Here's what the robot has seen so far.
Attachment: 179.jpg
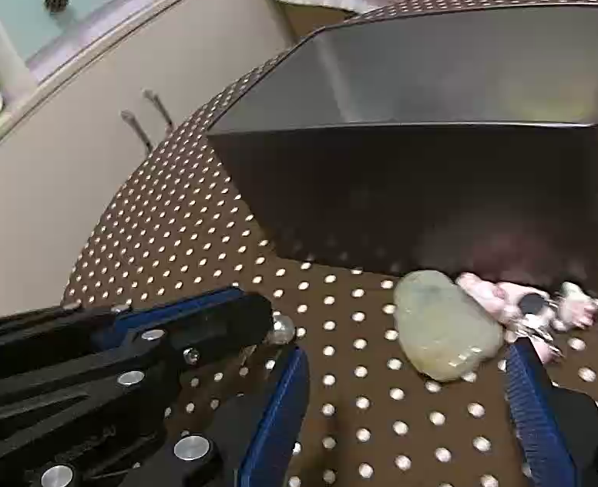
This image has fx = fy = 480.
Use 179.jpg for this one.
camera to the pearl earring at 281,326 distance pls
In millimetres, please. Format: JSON {"answer_mm": 180}
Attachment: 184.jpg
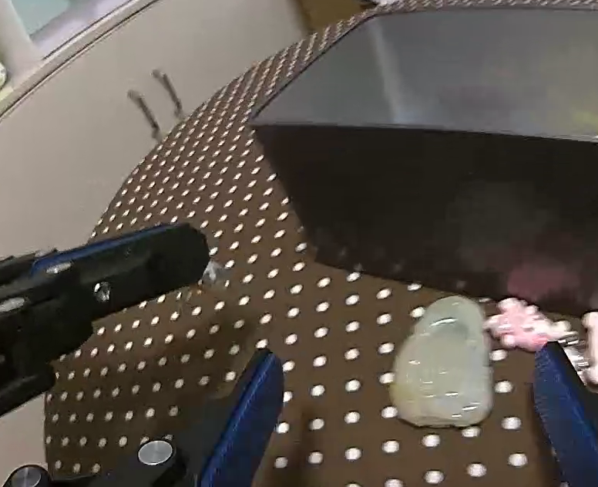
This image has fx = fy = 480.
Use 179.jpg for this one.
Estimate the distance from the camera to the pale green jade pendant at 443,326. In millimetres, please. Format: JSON {"answer_mm": 145}
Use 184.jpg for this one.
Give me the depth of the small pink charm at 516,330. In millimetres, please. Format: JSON {"answer_mm": 133}
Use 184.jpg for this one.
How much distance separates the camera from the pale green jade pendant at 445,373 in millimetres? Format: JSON {"answer_mm": 131}
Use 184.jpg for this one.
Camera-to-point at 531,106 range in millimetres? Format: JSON {"answer_mm": 186}
